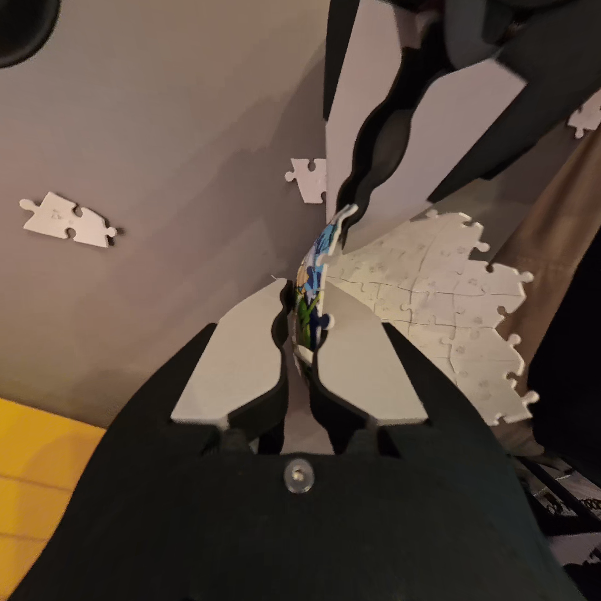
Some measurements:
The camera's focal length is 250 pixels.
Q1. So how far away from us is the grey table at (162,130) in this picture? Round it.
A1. 14 centimeters

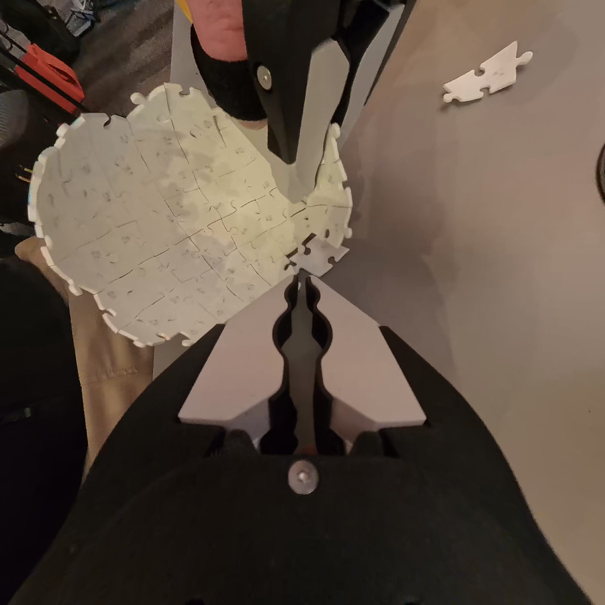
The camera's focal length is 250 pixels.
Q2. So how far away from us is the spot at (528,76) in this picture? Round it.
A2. 15 centimeters

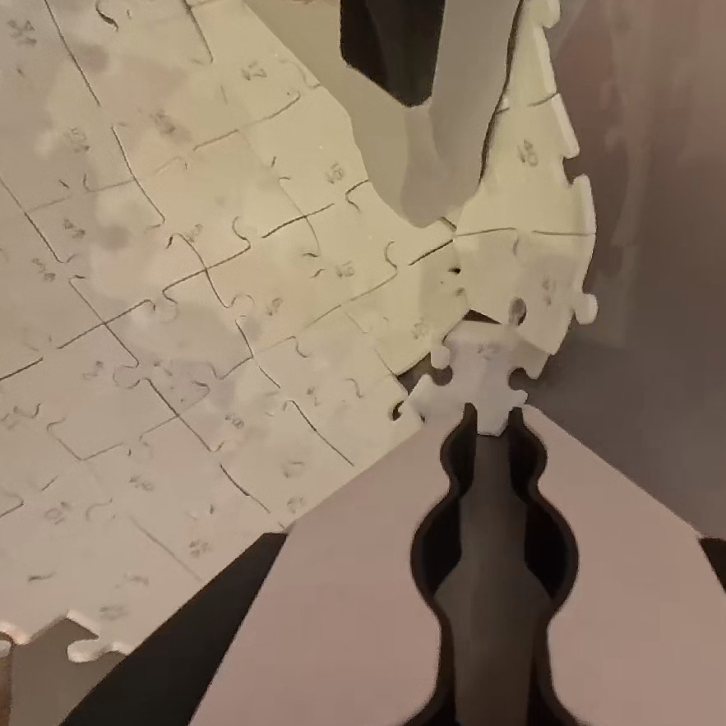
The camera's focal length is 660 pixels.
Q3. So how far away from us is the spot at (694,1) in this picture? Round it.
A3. 16 centimeters

